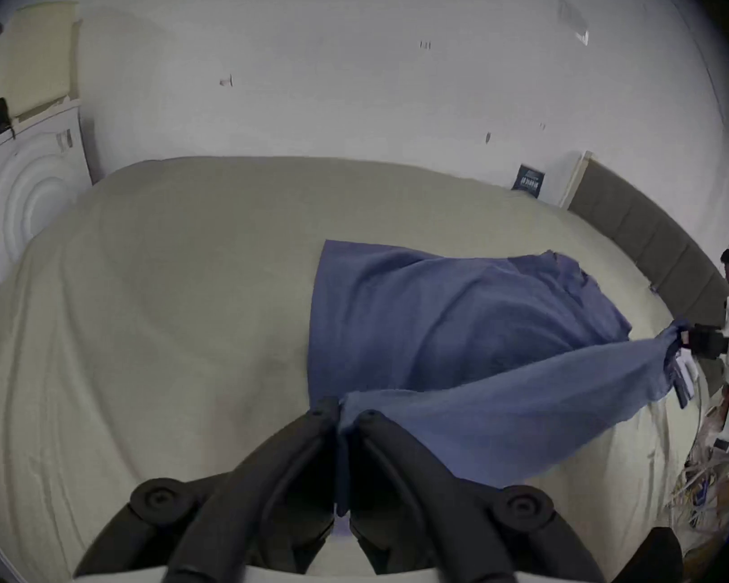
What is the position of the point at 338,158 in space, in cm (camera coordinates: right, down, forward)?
(-8.0, -44.7, 78.2)

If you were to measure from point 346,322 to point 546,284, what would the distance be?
1.207 feet

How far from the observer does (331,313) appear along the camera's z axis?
0.274 meters

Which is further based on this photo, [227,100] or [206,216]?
[227,100]

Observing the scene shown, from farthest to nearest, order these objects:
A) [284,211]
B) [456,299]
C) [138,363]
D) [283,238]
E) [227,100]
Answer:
[227,100], [284,211], [283,238], [456,299], [138,363]

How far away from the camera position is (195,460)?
14.2 cm

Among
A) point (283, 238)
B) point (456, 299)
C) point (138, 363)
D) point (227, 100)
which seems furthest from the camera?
point (227, 100)

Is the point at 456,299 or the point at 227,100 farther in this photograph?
the point at 227,100

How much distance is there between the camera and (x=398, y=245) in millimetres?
410

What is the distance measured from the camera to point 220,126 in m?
0.661

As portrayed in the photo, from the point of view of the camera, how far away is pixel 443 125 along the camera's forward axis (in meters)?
0.786

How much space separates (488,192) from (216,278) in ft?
2.842

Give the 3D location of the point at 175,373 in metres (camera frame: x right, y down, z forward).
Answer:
(-0.177, 0.078, 0.189)

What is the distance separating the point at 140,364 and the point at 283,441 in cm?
22.7

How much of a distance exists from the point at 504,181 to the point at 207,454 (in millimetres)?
1275

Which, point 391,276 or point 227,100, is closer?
point 391,276

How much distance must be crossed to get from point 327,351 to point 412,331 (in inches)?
3.68

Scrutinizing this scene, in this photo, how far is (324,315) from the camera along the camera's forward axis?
27.1 cm

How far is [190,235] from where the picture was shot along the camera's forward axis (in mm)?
341

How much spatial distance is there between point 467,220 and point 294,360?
50.0 centimetres

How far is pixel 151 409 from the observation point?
0.157 meters

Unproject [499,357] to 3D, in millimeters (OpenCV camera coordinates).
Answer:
(160, 77, 269)

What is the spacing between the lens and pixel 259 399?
0.195 meters
